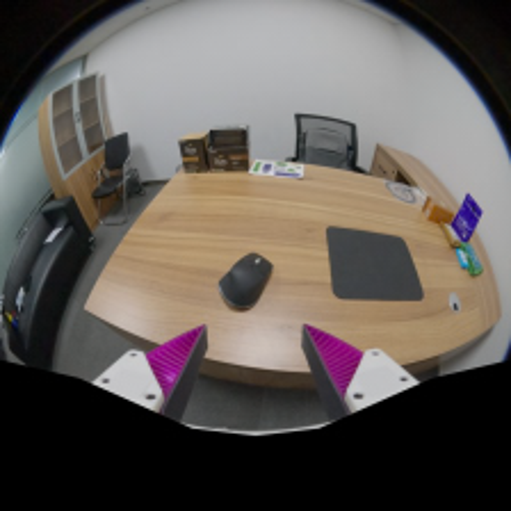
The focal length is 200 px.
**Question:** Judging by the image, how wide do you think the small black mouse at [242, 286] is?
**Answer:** about 6.0 centimetres

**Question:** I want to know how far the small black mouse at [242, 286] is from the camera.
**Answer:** about 33.6 centimetres

